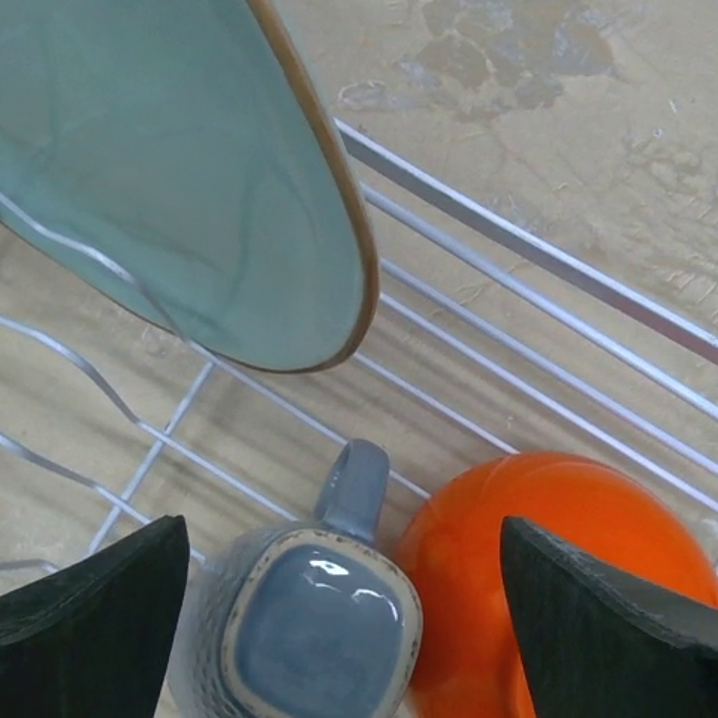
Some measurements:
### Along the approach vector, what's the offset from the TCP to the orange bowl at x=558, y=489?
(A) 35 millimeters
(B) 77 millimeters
A

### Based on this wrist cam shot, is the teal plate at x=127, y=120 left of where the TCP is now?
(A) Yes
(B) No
A

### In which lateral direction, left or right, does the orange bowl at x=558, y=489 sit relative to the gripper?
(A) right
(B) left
A

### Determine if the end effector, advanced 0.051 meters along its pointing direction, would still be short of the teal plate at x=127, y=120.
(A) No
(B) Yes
B

